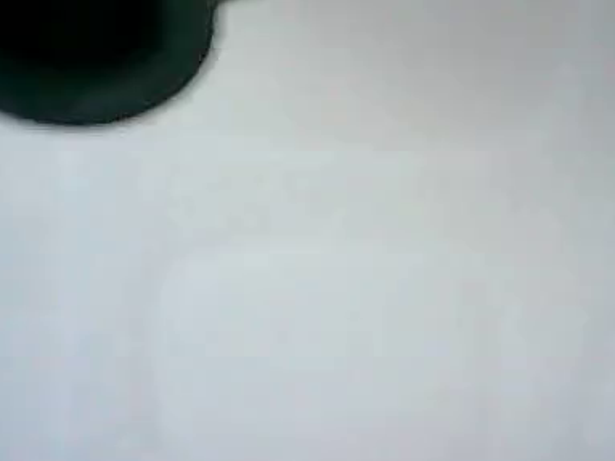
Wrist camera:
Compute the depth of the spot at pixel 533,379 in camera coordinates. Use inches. 6.6 in.
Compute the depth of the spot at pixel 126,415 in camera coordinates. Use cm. 17.3 cm.
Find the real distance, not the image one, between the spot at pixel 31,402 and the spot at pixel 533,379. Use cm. 11.6 cm.
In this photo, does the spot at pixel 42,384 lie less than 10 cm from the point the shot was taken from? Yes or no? No.
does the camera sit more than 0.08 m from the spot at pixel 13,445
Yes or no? Yes.
